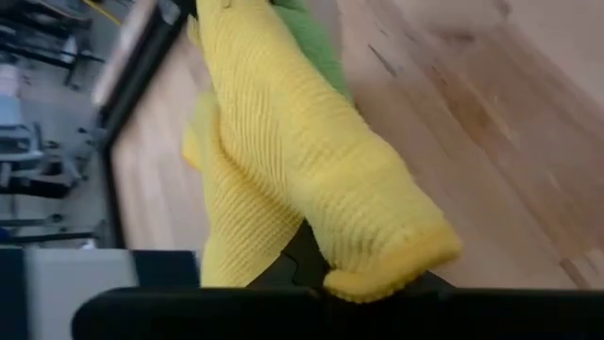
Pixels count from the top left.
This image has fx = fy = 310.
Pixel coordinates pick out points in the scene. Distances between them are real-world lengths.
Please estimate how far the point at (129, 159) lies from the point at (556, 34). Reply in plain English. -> The point at (556, 34) lies at a distance from the point at (129, 159) of about 50.7 centimetres.
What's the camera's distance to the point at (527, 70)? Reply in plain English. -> From the lens, the point at (527, 70) is about 16.0 centimetres away.
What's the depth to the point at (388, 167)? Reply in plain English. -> Measured from the camera, the point at (388, 167) is 7.3 centimetres away.
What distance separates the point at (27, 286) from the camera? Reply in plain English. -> The point at (27, 286) sits 19.2 centimetres from the camera.
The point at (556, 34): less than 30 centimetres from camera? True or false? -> True.
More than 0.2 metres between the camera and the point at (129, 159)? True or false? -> True.
